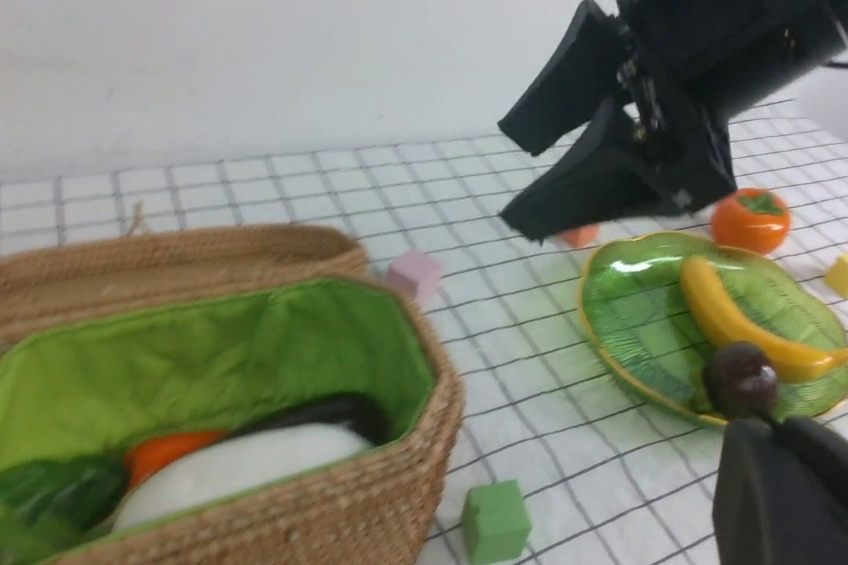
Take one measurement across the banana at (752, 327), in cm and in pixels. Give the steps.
Real size ≈ 14.7 cm
Edge pixels: (680, 283), (825, 373)
Apparent size = √((825 - 680)² + (373 - 283)²) = 171 px
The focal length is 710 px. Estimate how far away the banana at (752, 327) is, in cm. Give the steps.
Depth = focal length × real size / apparent size = 710 × 14.7 / 171 = 61.0 cm
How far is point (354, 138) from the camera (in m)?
0.812
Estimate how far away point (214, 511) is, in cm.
30.9
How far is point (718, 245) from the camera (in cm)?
70.4
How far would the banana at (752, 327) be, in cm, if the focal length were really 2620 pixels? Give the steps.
Depth = focal length × real size / apparent size = 2620 × 14.7 / 171 = 225.2 cm
